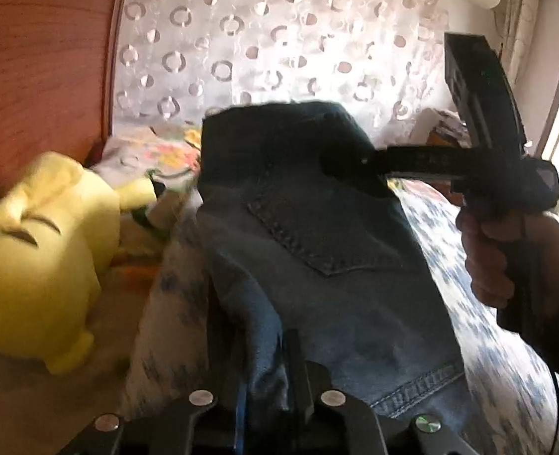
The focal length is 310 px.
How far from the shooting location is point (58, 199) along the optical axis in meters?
0.37

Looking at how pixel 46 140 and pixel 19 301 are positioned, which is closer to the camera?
pixel 19 301

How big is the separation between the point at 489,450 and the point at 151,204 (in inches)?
26.90

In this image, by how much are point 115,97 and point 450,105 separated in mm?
2446

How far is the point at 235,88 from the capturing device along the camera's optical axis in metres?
1.87

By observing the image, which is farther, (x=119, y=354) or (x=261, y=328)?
(x=119, y=354)

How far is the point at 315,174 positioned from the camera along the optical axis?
207 millimetres

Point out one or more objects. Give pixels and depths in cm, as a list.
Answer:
- blue-flowered quilt [487, 353]: 22.8 cm
- yellow plush toy [27, 269]: 25.6 cm

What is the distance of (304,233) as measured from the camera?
0.573ft

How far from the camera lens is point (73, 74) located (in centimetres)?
66.4

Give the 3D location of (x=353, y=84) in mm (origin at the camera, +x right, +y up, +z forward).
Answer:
(510, 1000, 1934)

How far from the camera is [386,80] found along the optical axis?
190.6 centimetres

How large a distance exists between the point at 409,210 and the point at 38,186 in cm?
56.3

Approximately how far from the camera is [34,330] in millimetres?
255

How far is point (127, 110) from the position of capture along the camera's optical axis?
181.8cm

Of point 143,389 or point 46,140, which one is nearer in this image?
point 143,389

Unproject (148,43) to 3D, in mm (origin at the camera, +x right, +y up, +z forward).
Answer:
(-814, 1214, 1600)

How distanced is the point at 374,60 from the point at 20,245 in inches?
85.75
